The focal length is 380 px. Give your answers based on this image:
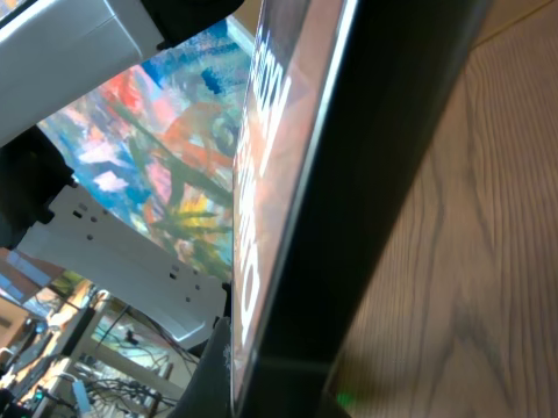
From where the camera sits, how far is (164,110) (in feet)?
3.310

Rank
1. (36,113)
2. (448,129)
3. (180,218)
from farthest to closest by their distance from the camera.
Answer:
(180,218) → (448,129) → (36,113)

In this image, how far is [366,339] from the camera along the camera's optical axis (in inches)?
17.78

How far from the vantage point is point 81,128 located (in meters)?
1.158

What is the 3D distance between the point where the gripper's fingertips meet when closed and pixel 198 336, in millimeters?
299

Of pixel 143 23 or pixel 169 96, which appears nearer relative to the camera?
pixel 143 23

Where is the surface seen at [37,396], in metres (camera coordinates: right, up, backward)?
(-0.889, -0.695, -1.300)

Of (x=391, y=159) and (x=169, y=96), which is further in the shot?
(x=169, y=96)

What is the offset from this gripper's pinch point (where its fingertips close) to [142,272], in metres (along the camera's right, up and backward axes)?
(-0.120, -0.026, -0.252)

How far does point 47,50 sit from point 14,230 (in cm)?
14.8

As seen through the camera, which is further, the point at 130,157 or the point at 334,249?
the point at 130,157

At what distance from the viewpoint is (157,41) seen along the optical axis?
208mm

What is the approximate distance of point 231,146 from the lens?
1042 mm

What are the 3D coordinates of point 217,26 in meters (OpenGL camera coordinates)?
(-0.131, 0.392, -0.793)

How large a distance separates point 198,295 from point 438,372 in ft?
0.789

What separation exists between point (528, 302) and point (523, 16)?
1.587 ft

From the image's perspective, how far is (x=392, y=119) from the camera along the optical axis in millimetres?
41

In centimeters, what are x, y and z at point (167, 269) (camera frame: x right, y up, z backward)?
(-11.1, -6.1, -36.8)

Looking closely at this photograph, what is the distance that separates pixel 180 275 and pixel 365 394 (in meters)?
0.232

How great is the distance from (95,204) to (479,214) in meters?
0.411

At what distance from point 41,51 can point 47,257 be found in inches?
6.99

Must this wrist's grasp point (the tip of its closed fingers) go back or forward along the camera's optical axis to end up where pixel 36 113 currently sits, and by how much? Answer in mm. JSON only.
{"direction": "forward", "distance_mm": 142}

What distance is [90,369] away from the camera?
179.1 cm

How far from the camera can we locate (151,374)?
1642 millimetres

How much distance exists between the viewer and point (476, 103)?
0.570 meters

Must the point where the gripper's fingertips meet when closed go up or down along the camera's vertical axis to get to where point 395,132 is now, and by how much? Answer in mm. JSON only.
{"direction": "up", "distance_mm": 43}

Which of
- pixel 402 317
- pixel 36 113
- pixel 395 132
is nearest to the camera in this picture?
pixel 395 132
